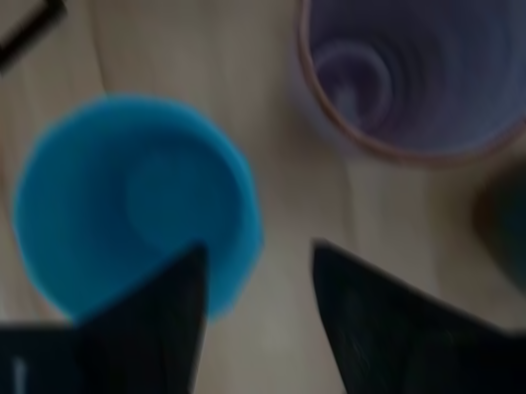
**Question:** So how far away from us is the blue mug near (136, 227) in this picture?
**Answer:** about 208mm

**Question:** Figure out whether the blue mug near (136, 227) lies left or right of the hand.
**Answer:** left

